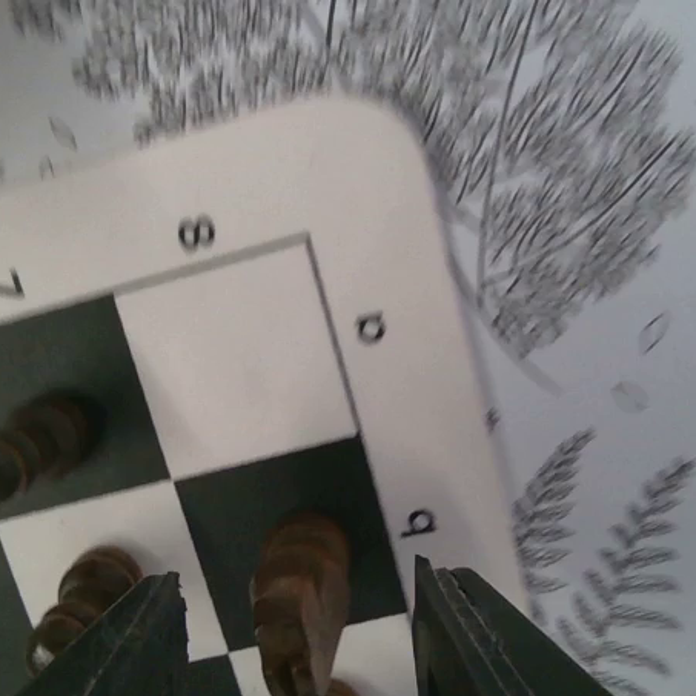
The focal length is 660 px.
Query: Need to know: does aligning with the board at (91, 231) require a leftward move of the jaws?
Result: Yes.
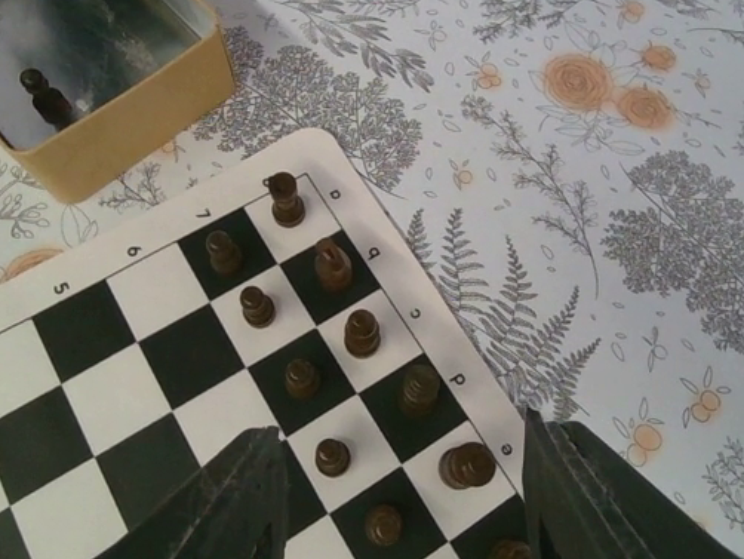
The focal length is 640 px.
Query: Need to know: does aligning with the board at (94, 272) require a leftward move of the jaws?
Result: Yes.
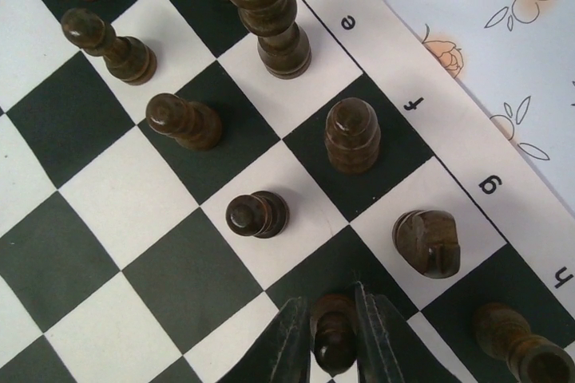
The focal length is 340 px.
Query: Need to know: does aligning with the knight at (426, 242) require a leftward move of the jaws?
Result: No.
